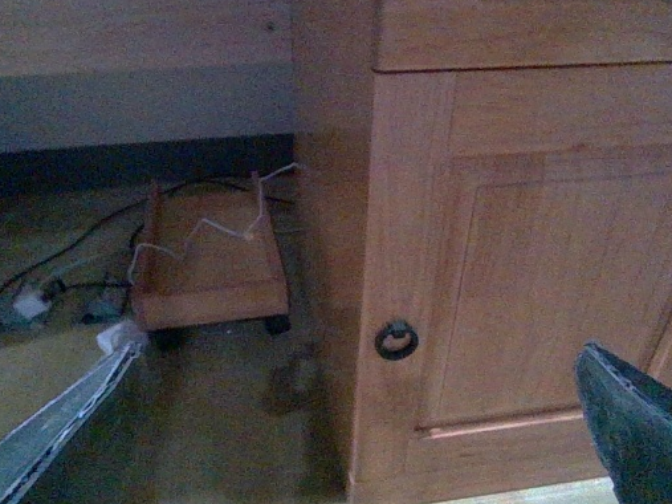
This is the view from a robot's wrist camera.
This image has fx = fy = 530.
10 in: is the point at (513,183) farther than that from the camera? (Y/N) Y.
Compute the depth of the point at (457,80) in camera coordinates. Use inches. 14.4 in.
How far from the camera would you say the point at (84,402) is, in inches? 3.1 in.
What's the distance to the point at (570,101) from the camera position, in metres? 0.391 m.
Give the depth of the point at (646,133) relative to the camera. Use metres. 0.420 m.
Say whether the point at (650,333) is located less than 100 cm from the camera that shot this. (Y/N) Y.
